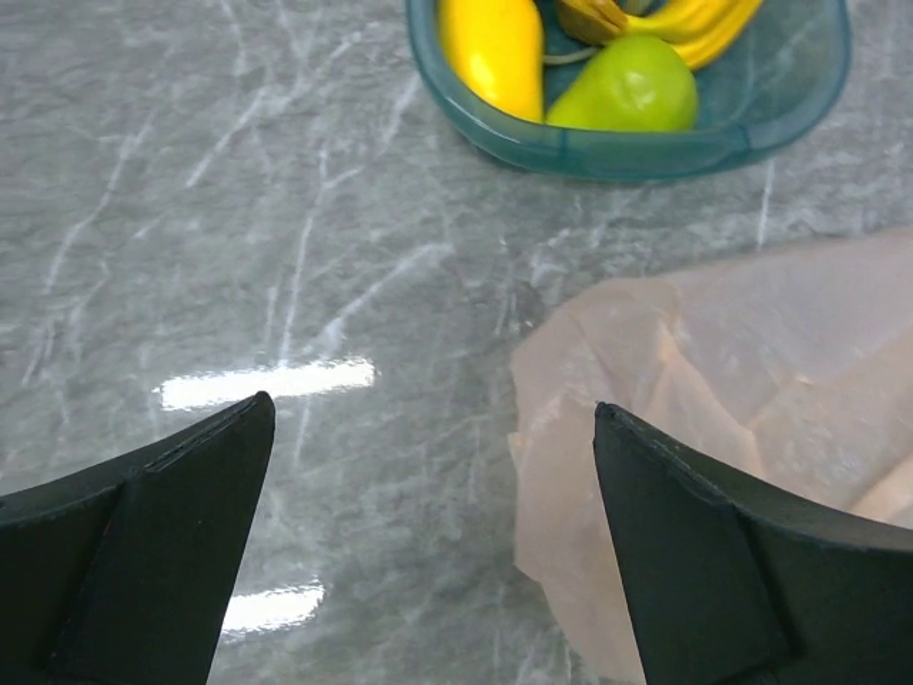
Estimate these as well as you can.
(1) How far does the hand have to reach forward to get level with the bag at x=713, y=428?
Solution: 1.2 inches.
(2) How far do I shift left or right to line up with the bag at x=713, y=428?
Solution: 4.1 inches right.
